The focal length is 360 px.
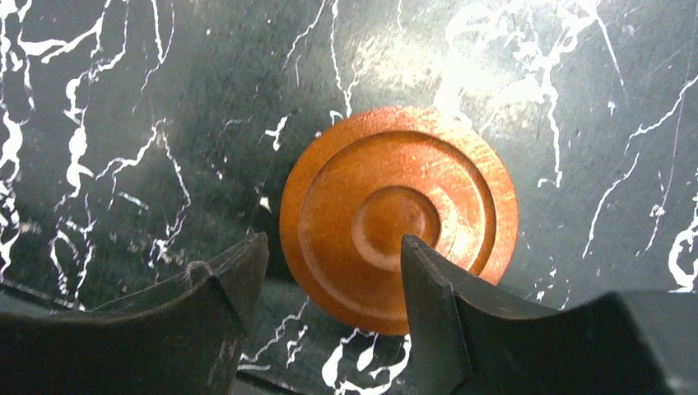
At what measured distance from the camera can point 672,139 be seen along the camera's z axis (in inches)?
6.29

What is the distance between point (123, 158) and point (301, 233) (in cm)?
9.7

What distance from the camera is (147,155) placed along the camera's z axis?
0.17 metres

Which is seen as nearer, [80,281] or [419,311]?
[419,311]

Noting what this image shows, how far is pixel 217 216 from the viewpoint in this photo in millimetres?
180

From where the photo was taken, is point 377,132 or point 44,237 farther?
point 44,237

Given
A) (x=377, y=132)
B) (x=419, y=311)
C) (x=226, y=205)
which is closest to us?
(x=419, y=311)

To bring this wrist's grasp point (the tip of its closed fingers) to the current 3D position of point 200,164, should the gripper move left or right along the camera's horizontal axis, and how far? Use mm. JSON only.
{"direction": "left", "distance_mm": 65}

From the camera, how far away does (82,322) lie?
4.5 cm

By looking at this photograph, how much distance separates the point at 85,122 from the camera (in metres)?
0.17

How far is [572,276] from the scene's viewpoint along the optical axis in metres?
0.18

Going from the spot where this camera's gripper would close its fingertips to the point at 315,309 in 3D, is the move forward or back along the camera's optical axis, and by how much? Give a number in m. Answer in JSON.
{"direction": "forward", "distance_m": 0.039}

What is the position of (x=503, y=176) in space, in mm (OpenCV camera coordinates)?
(68, -11, 157)

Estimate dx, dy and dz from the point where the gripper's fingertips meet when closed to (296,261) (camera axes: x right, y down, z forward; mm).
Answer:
(-18, 11, 22)

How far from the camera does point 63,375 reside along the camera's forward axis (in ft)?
0.15

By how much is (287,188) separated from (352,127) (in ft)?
0.13

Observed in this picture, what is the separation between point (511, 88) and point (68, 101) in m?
0.21

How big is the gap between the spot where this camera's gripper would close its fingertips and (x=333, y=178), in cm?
3.1

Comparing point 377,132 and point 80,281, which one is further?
point 80,281

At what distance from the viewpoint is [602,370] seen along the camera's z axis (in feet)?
0.12

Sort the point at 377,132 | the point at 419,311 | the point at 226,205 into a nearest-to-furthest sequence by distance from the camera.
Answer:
the point at 419,311 → the point at 377,132 → the point at 226,205

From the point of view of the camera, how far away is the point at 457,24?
6.09 inches

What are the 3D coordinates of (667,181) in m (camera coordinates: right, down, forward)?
(0.148, -0.009, 0.164)

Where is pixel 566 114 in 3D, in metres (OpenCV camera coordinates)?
(0.098, -0.039, 0.160)

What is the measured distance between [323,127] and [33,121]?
0.475ft

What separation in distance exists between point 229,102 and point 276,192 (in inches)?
1.89

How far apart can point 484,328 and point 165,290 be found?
0.238ft
